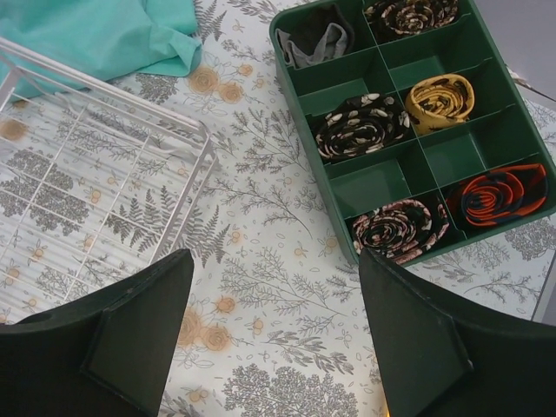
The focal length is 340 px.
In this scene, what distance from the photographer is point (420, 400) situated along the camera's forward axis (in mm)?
86

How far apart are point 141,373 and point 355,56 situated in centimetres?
39.8

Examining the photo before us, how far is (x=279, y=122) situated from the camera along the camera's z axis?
444mm

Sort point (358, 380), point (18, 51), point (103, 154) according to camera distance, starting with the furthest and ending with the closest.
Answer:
1. point (103, 154)
2. point (358, 380)
3. point (18, 51)

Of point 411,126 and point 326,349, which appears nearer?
point 411,126

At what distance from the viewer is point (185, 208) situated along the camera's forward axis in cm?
42.2

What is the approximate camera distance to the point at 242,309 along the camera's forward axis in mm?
403

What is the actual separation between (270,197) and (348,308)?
6.46 inches

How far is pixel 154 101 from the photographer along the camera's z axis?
17.51 inches

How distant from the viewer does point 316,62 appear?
400 mm

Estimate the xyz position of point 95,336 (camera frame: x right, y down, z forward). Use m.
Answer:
(-0.039, 0.027, 0.072)

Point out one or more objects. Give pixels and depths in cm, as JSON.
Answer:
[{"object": "cloth", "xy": [95, 30], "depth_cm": 43.5}]

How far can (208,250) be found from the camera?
0.41 m

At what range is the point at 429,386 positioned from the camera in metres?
0.08

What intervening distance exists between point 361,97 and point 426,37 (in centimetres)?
13.1

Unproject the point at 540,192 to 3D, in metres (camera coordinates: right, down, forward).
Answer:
(0.283, -0.021, 0.364)

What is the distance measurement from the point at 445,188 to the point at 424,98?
11.3cm

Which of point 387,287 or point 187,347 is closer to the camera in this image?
point 387,287
